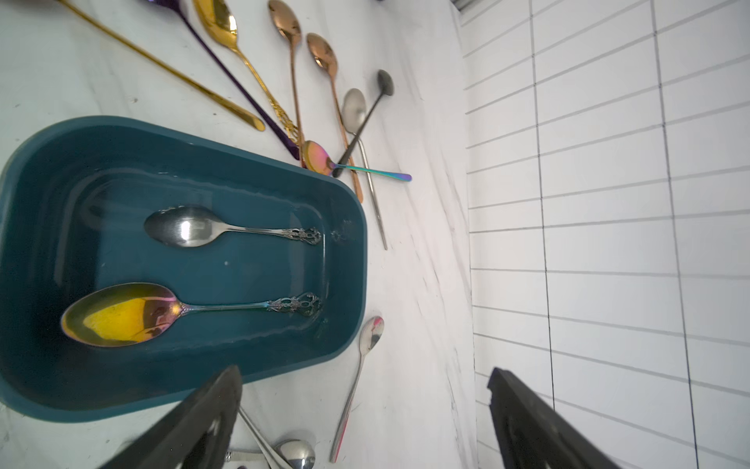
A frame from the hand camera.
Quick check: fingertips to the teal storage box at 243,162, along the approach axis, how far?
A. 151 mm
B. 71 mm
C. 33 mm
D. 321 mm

A.

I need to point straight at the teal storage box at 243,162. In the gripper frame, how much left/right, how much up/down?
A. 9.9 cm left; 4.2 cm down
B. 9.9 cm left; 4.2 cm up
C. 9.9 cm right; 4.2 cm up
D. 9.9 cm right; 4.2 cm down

B.

